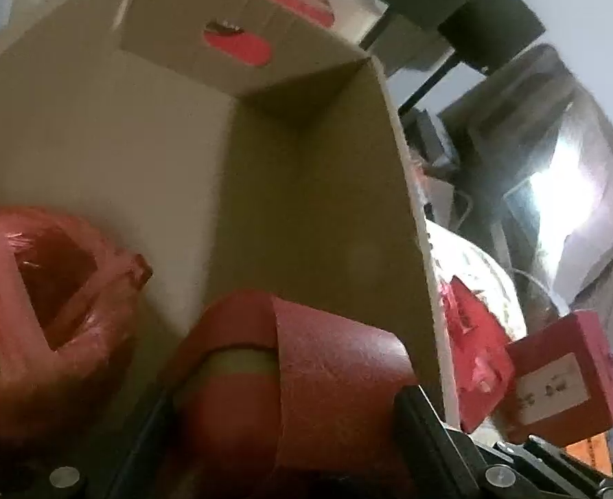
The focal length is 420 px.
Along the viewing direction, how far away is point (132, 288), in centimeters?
13.5 centimeters, roughly.
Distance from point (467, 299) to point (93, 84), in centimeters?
Estimated: 37.3 centimeters.
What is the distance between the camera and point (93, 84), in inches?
It's roughly 11.7 inches from the lens.
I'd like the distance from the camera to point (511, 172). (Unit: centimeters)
92.4 centimeters, roughly.
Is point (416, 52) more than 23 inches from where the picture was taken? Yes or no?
Yes
